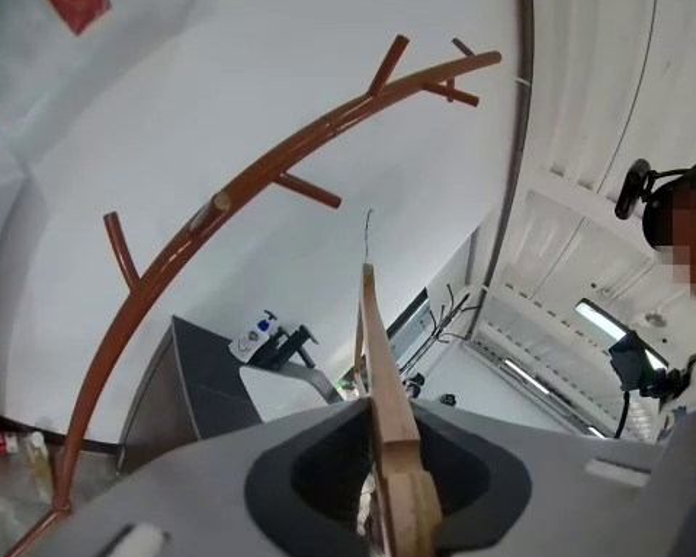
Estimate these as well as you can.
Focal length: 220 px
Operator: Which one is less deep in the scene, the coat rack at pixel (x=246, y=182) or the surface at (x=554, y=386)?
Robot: the coat rack at pixel (x=246, y=182)
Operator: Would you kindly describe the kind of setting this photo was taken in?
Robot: It is an indoor room with white walls and a white ceiling fitted with strip lights.
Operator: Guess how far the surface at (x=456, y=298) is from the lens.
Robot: 285 cm
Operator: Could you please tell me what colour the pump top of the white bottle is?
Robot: Blue
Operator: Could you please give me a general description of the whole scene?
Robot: A gripper at the bottom of the view is holding a wooden clothes hanger with a thin metal hook. A curved rack with short pegs stretches across the left and upper part of the view, in front of a pale wall. Further back there is a dark grey piece of furniture, a white pump bottle and another branching rack.
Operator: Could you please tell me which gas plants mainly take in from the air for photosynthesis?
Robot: Carbon dioxide
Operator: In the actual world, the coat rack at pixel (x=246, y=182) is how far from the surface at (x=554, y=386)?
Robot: 544 cm
